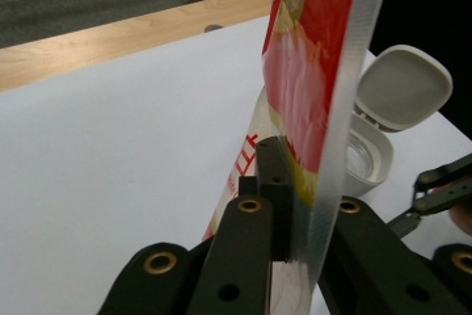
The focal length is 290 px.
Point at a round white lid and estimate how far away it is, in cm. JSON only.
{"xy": [405, 88], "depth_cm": 26.5}
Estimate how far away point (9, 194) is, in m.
0.25
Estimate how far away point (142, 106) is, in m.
0.34
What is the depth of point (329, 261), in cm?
7.1
